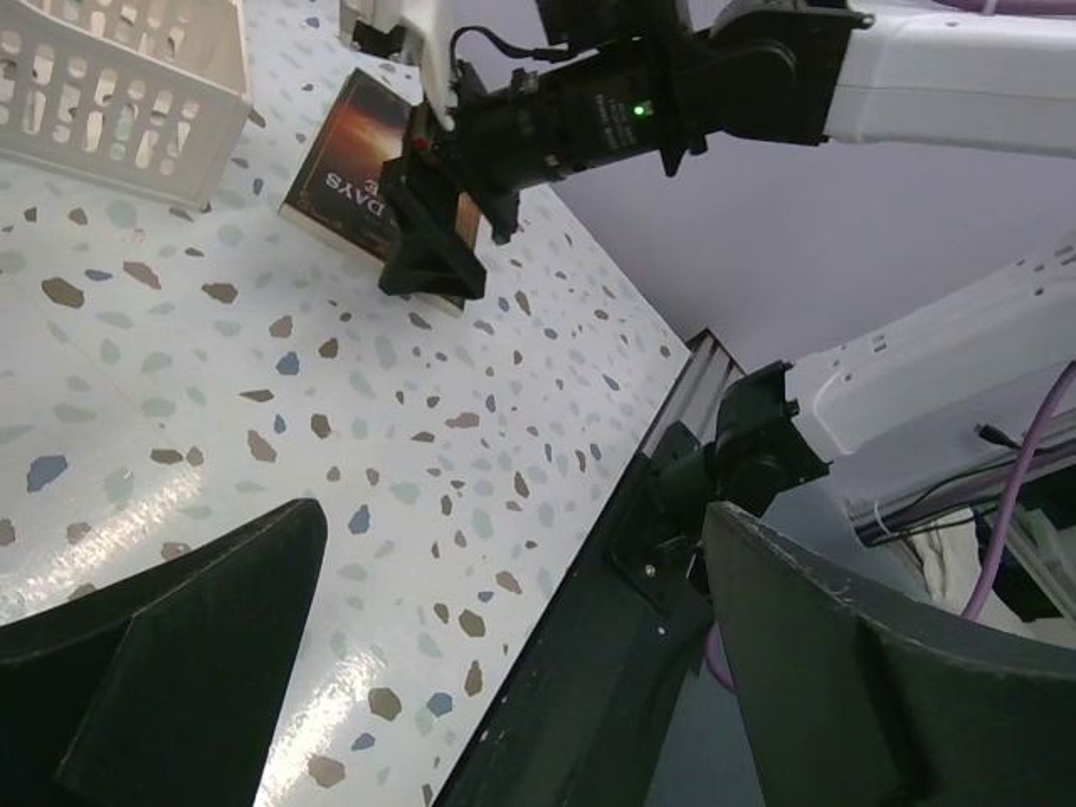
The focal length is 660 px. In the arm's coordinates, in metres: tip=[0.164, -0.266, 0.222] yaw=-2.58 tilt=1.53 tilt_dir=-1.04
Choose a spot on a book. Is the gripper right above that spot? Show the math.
Book: pixel (333, 200)
Spot straight below the gripper: (225, 715)
Gap right in the image: about -0.029 m, after correcting for the viewing angle (in raw pixels, the point is right of the landing spot)
Gap up in the image: about 0.336 m
Image right, in the arm's axes = (cos(yaw), sin(yaw)) = (cos(-2.58), sin(-2.58)) = (-0.846, -0.533)
Image up, in the arm's axes = (-sin(yaw), cos(yaw)) = (0.533, -0.846)
Move = gap right * image right + gap up * image up = -0.029 * (-0.846, -0.533) + 0.336 * (0.533, -0.846) = (0.204, -0.269) m
Target = tip + move = (0.164, -0.266) + (0.204, -0.269) = (0.368, -0.535) m
Length of the move = sqrt(0.204^2 + (-0.269)^2) = 0.338 m
Lined up (within 0.02 m)? 0.338 >= 0.02, so no
